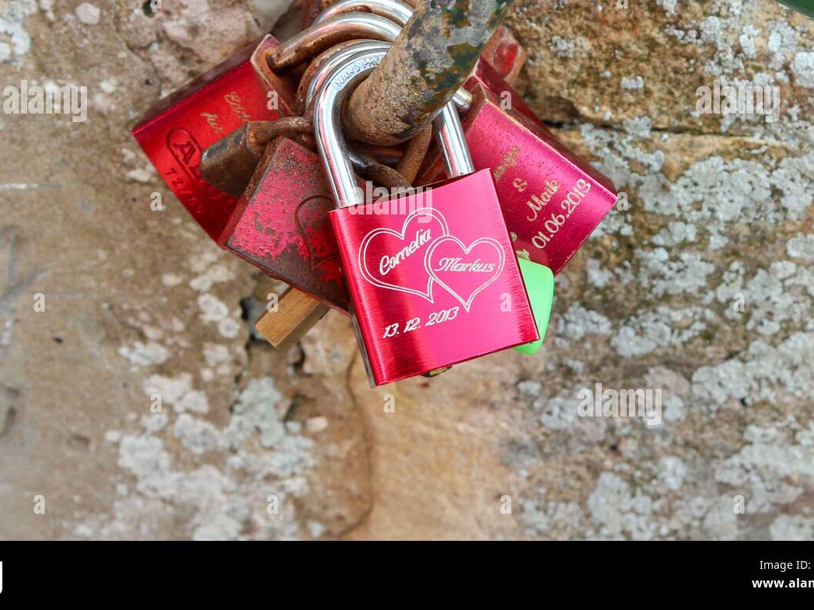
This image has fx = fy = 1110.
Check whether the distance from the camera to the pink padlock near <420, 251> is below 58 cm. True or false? true
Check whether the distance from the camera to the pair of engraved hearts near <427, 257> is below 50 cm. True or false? true
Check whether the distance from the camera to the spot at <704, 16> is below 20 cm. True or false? false
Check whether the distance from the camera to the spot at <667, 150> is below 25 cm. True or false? false
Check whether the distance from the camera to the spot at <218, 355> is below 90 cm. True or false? true
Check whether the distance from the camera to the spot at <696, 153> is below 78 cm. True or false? true
